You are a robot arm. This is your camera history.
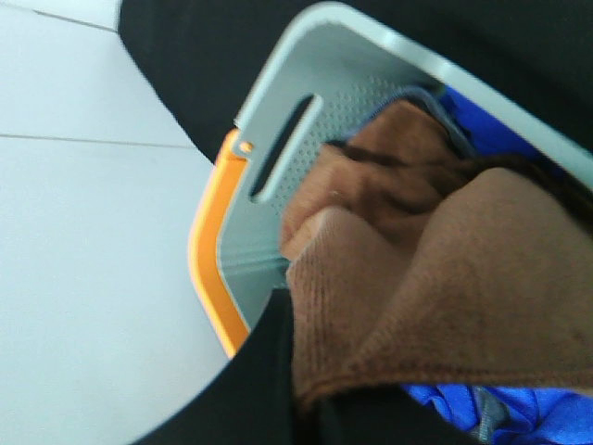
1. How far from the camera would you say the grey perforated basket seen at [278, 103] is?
The camera sees the grey perforated basket seen at [278, 103] at a depth of 33.1 cm.
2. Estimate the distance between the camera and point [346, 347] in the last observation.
The distance between the camera and point [346, 347] in the last observation comes out to 8.7 cm.
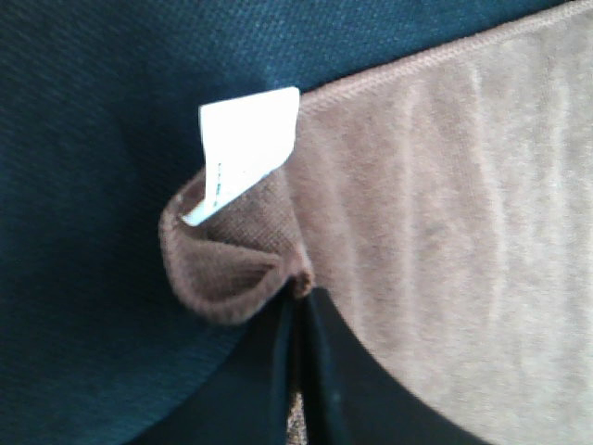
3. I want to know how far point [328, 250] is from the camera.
The image puts point [328, 250] at a depth of 13.9 cm.
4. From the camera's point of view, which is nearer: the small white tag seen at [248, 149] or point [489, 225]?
Looking at the small white tag seen at [248, 149] and point [489, 225], what sits nearer the lens is the small white tag seen at [248, 149].
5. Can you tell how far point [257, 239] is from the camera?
The distance between the lens and point [257, 239] is 12.6 cm.
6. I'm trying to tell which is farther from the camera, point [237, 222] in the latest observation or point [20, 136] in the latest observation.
For point [237, 222] in the latest observation versus point [20, 136] in the latest observation, the deeper object is point [237, 222] in the latest observation.
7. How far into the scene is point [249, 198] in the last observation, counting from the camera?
The camera sees point [249, 198] in the last observation at a depth of 12.7 cm.
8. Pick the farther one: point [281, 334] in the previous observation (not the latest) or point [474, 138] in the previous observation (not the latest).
Ranking point [281, 334] in the previous observation (not the latest) and point [474, 138] in the previous observation (not the latest) by depth, the farther comes out as point [474, 138] in the previous observation (not the latest).
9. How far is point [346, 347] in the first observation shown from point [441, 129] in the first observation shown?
The 3D distance between point [346, 347] in the first observation shown and point [441, 129] in the first observation shown comes to 32.4 cm.
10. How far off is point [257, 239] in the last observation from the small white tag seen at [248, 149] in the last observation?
Measured point to point, the small white tag seen at [248, 149] in the last observation and point [257, 239] in the last observation are 2.6 cm apart.
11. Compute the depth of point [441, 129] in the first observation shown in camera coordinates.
The estimated depth of point [441, 129] in the first observation shown from the camera is 37.9 cm.
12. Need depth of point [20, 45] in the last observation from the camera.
Seen from the camera, point [20, 45] in the last observation lies at a depth of 10.3 cm.
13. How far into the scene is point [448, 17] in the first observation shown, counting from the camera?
The distance from the camera to point [448, 17] in the first observation shown is 40.7 cm.
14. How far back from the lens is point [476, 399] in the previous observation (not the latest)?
Seen from the camera, point [476, 399] in the previous observation (not the latest) lies at a depth of 37.3 cm.
